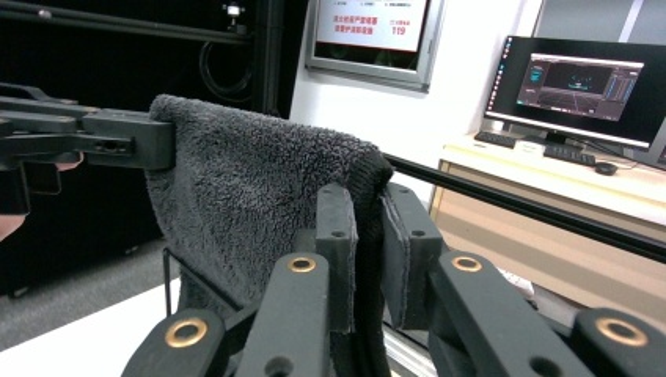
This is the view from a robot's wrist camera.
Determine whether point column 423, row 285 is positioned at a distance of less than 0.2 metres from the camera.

yes

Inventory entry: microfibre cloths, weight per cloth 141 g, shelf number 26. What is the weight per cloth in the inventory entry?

The weight per cloth is 141 g.

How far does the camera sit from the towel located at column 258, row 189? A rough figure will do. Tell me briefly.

Along the camera's viewing axis, the towel located at column 258, row 189 is 0.15 metres out.

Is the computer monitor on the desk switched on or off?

The monitor is switched on.

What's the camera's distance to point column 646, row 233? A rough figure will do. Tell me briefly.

In this image, the depth of point column 646, row 233 is roughly 0.97 metres.

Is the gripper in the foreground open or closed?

Closed on the cloth

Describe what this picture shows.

A gripper in the foreground pinches a dark grey towel that another gripper holds on the left, with a desk, a lit monitor and a wall-mounted sign in the background.

